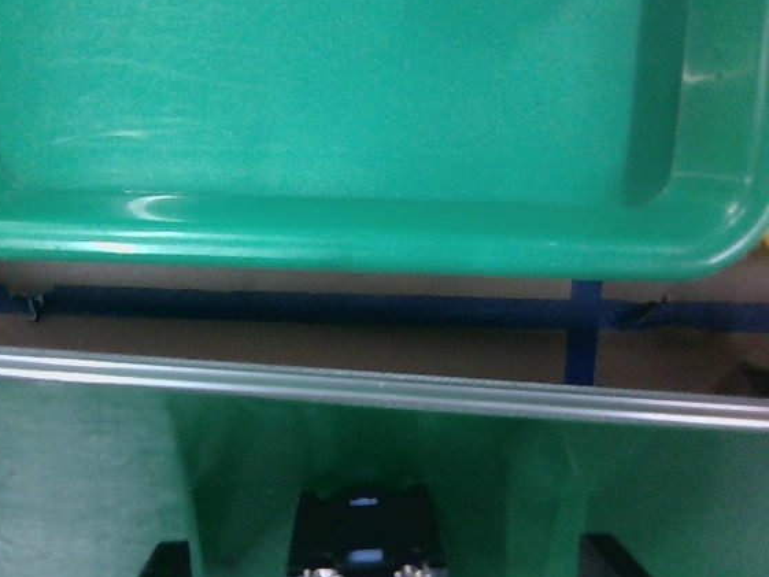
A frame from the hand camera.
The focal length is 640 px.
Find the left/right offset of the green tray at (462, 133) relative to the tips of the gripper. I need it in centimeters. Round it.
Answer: 3 cm right
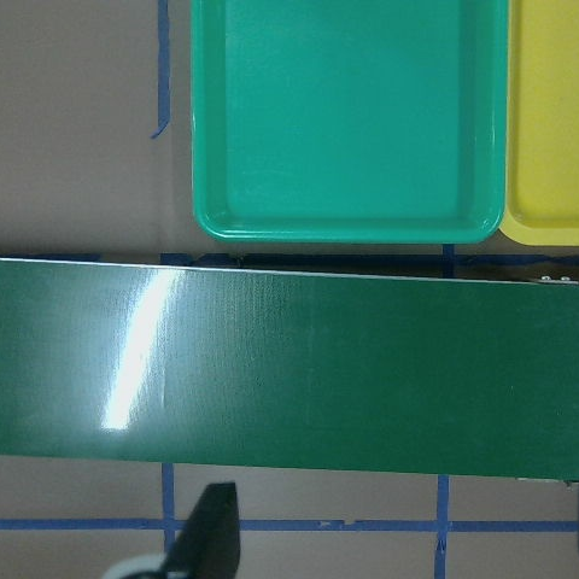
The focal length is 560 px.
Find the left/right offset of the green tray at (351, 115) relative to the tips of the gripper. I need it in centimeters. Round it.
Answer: 2 cm left
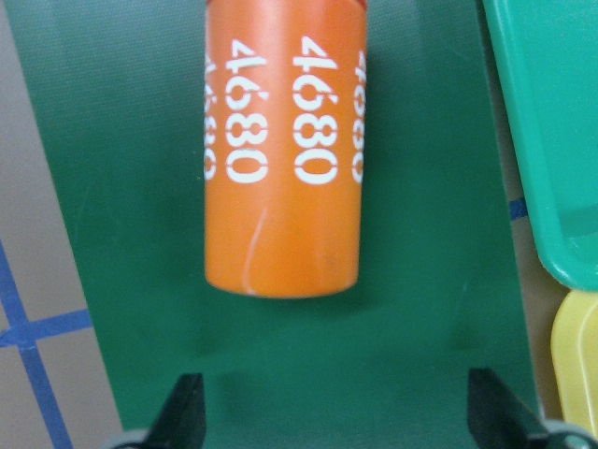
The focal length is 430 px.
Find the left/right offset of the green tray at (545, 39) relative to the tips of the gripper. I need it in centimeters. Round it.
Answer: 10 cm right
